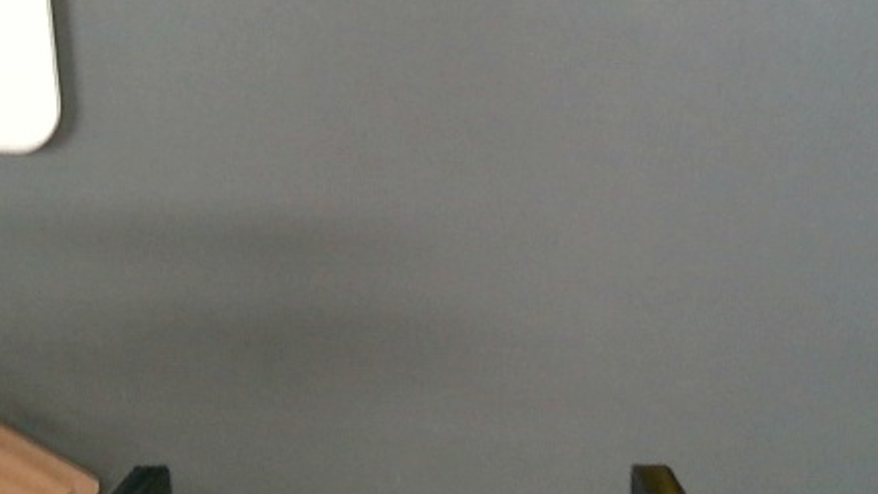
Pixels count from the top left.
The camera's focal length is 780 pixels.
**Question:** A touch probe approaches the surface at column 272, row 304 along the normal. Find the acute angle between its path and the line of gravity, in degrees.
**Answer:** 0 degrees.

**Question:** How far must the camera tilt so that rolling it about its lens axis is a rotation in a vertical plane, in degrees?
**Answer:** 74 degrees.

